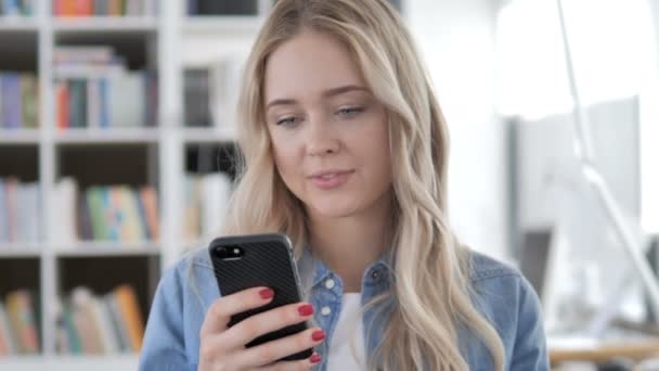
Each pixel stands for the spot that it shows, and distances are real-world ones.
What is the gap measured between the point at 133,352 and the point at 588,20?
7.60 feet

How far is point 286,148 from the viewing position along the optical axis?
1.25 metres

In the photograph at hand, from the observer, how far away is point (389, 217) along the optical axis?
1.36 meters

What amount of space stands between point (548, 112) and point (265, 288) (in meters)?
3.81

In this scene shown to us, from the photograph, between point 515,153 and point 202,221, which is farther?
point 515,153

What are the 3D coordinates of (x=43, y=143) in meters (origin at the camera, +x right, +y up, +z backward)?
(-1.02, 0.15, -3.36)

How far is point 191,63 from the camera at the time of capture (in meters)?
3.60

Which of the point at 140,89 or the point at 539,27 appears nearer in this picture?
the point at 140,89

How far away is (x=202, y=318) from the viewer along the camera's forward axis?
1.28 m

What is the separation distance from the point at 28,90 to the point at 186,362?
2.38 meters

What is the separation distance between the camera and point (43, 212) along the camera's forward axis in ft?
11.0

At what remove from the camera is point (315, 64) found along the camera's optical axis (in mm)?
1231

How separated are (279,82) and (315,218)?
0.67 feet

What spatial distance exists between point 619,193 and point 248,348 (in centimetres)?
297

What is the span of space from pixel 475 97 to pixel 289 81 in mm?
3961

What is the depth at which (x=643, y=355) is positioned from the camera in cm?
260

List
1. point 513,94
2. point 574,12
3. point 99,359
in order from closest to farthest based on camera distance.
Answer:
point 99,359 < point 574,12 < point 513,94

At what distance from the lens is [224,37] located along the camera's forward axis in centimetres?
352

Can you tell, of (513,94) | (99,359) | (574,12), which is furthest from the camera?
(513,94)

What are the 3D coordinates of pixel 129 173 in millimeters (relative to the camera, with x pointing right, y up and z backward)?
(-789, 49, -3699)

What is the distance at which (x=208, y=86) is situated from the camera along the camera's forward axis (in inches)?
138

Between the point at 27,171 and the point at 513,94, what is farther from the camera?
the point at 513,94

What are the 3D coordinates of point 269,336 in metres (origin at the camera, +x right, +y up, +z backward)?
(-0.07, -0.18, -1.10)
